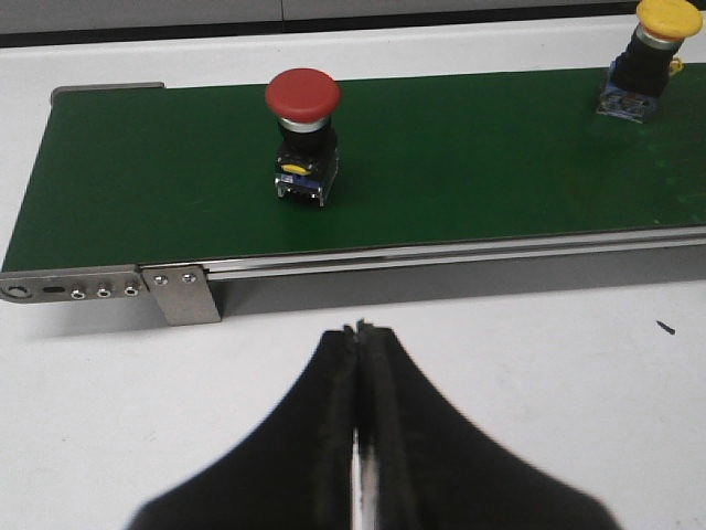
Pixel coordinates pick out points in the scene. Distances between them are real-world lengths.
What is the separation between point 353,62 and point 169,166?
0.793 ft

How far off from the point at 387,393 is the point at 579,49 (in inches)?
21.46

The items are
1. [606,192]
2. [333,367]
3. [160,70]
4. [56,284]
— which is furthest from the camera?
[160,70]

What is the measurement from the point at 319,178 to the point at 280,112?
47 mm

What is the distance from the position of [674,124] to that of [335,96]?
25.1 cm

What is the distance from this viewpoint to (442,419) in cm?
7.9

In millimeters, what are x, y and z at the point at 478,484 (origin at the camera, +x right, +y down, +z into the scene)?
(14, 28, 62)

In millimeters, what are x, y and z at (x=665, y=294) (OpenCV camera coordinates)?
(219, 38, 384)

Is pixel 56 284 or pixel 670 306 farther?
pixel 670 306

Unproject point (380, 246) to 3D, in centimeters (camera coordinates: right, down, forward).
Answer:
(1.5, 0.4, 31.5)

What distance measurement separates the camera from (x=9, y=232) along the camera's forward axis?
400mm

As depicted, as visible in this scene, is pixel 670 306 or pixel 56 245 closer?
pixel 56 245

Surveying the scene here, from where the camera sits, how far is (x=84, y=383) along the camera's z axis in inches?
13.23

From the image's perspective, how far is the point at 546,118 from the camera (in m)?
0.38

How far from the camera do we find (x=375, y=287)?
381mm

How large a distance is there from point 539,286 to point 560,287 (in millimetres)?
15

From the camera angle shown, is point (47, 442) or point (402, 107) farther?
point (402, 107)

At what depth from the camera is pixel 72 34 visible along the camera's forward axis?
0.53 metres

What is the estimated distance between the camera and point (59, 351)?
348mm

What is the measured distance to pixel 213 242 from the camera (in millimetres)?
315

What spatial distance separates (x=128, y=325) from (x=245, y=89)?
0.18 metres

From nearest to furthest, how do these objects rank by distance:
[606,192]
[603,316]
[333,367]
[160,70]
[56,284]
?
[333,367], [56,284], [606,192], [603,316], [160,70]

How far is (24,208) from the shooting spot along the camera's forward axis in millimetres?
328
